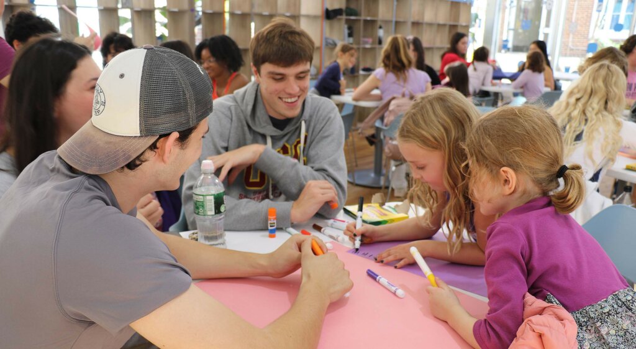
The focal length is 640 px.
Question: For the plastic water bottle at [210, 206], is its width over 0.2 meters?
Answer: No

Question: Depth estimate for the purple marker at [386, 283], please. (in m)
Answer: ~1.32 meters

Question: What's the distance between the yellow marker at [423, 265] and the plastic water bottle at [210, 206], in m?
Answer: ~0.50 meters

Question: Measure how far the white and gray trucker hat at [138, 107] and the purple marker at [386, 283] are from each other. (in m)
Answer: ~0.62 meters

